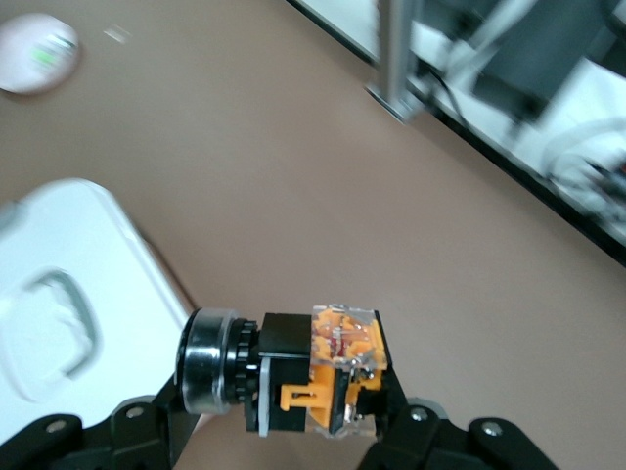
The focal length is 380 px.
| measured distance the box near (x=68, y=294) to the switch near (x=318, y=376) | 384 mm |
| less depth (the plate near (x=36, y=55) vs pixel (x=545, y=309)) | Pixel (x=545, y=309) |
| pixel (x=481, y=396) → the plate near (x=36, y=55) length | 969 mm |
| pixel (x=164, y=57) / pixel (x=265, y=177) distance | 355 mm |
| the switch near (x=318, y=376) vs pixel (x=500, y=85) farther | Pixel (x=500, y=85) |
| farther from lens, pixel (x=265, y=177) or the box near (x=68, y=294) | Pixel (x=265, y=177) |
| camera range to pixel (x=481, y=396) | 438 mm |
| pixel (x=164, y=57) vs pixel (x=24, y=331) nearer | Pixel (x=24, y=331) |
